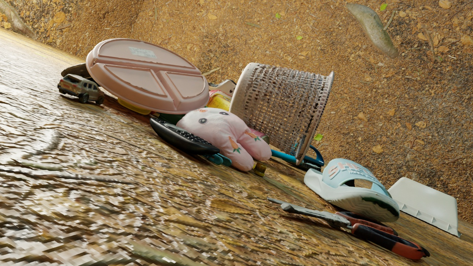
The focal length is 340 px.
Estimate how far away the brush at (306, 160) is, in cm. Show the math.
Opposite edges: (293, 165), (315, 147)
Physical size across the line of sight ≈ 8.2 cm
Apparent size = √((315 - 293)² + (165 - 147)²) = 28 px
Depth = focal length × physical size / apparent size = 340 × 8.2 / 28 = 99.6 cm
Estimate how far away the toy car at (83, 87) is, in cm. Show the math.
Opposite edges: (60, 79), (103, 100)
Physical size across the line of sight ≈ 7.5 cm
Apparent size = √((103 - 60)² + (100 - 79)²) = 48 px
Depth = focal length × physical size / apparent size = 340 × 7.5 / 48 = 53.1 cm
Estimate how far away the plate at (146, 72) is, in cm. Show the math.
Opposite edges: (87, 55), (207, 102)
Physical size across the line of sight ≈ 23.9 cm
Apparent size = √((207 - 87)² + (102 - 55)²) = 129 px
Depth = focal length × physical size / apparent size = 340 × 23.9 / 129 = 63.0 cm
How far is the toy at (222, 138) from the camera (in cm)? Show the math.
Opposite edges: (193, 110), (264, 161)
Physical size across the line of sight ≈ 14.1 cm
Apparent size = √((264 - 193)² + (161 - 110)²) = 87 px
Depth = focal length × physical size / apparent size = 340 × 14.1 / 87 = 55.1 cm
